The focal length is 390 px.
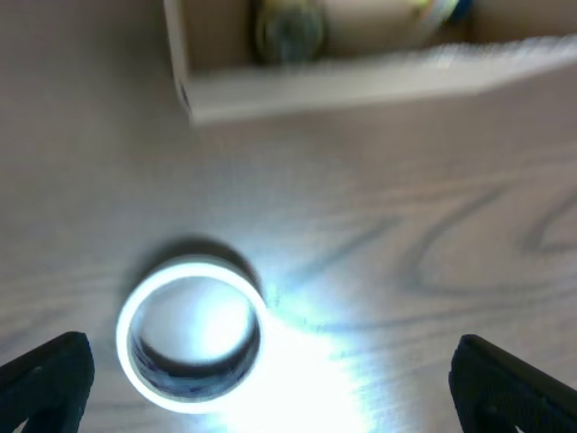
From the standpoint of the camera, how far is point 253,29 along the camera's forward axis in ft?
0.771

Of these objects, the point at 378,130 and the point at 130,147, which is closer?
the point at 130,147

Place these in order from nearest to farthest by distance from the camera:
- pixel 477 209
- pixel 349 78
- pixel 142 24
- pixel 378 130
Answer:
pixel 349 78
pixel 142 24
pixel 378 130
pixel 477 209

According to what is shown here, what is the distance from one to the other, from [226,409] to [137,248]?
124 mm

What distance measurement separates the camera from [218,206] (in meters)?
0.244

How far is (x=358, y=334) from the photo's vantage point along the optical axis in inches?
10.73

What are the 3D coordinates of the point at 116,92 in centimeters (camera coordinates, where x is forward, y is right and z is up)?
(22.5, -10.2, 7.3)

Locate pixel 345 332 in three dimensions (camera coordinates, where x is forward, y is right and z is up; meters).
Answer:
(0.270, 0.039, -0.080)

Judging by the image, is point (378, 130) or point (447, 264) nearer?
point (378, 130)

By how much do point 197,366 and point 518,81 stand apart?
29.0 cm

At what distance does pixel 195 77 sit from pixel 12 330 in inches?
7.48

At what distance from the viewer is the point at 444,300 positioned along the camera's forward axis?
0.282 m

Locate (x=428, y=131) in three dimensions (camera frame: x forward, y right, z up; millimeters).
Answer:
(265, 93, 57)

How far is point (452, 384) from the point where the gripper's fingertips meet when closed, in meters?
0.047

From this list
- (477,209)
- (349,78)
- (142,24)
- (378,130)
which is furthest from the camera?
(477,209)

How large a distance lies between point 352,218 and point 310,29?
0.120 meters

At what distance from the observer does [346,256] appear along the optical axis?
10.41 inches

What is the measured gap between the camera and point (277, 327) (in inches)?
10.27

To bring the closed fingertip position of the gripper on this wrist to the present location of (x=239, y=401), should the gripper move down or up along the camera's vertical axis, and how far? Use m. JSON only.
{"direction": "down", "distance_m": 0.091}

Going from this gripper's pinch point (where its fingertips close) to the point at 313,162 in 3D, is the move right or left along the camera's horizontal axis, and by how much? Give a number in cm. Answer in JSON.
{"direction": "right", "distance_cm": 2.1}

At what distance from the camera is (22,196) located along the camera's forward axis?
0.221 meters

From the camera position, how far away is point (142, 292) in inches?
8.59

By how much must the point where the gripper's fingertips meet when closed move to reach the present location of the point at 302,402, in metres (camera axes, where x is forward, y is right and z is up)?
(0.176, 0.015, -0.095)

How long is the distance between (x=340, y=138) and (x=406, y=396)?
0.190 metres

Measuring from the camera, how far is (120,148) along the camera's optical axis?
0.751ft

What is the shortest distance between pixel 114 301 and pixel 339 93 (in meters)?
0.185

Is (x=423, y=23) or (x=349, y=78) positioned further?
(x=423, y=23)
